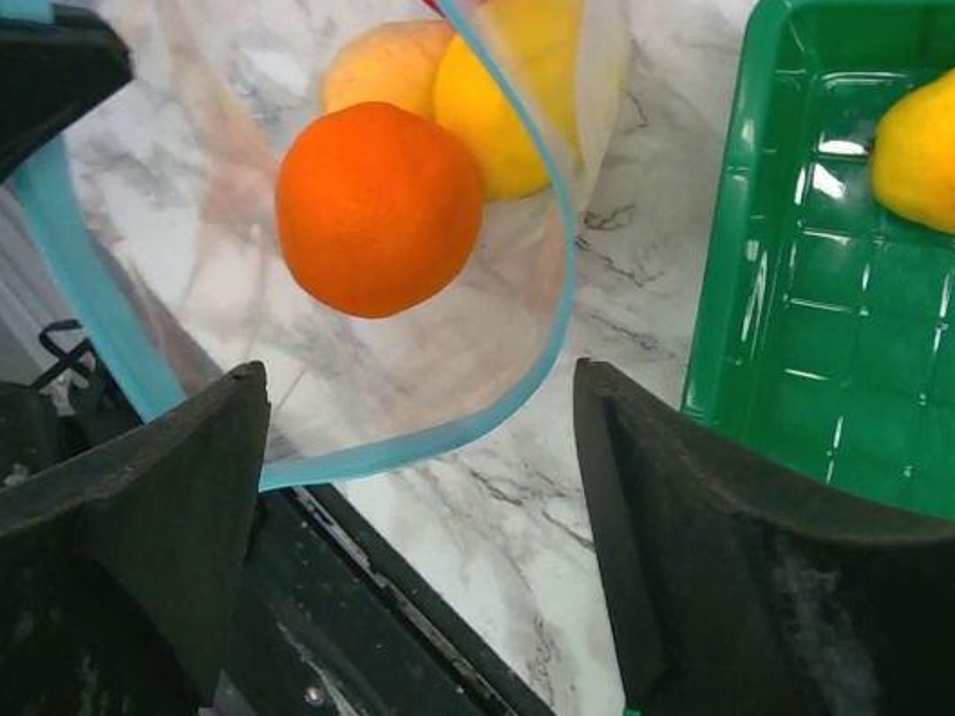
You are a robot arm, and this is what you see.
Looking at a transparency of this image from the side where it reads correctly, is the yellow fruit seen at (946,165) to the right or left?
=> right
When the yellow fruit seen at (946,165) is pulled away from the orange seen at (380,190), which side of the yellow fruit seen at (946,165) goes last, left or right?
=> left
